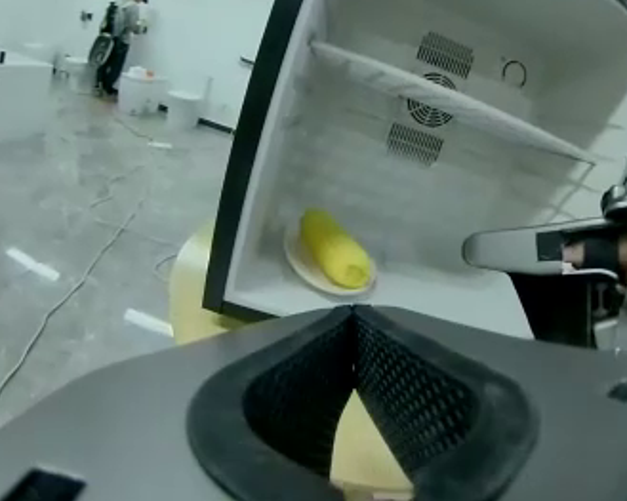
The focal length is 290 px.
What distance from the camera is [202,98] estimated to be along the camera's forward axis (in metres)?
3.316

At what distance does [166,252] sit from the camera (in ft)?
4.706

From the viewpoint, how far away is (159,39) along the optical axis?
2953mm

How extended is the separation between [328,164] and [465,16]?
313 millimetres

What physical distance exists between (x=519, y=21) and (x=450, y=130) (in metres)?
0.192

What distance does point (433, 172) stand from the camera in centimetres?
42.5

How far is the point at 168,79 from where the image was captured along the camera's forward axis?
10.495ft

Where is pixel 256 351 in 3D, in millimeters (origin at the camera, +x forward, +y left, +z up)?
(86, 17, -30)

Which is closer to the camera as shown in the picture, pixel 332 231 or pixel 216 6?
pixel 332 231

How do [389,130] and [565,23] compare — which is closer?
[565,23]

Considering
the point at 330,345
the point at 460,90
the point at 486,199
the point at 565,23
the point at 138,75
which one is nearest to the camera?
the point at 330,345

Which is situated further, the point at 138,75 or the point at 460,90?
the point at 138,75

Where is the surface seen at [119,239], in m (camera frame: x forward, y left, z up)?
(1.368, 0.986, 0.013)

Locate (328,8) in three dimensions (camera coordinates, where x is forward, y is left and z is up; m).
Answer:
(0.215, -0.010, 0.233)

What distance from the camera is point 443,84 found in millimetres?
348

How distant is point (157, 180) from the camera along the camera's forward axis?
196.9cm

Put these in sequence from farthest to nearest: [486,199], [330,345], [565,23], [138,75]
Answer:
[138,75]
[486,199]
[565,23]
[330,345]

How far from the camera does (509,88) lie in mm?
344

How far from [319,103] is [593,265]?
380 mm

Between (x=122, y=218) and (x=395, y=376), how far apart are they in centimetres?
179.5

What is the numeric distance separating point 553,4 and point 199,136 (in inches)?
138.31

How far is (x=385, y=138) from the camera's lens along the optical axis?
1.327ft

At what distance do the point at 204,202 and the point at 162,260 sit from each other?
2.244 feet
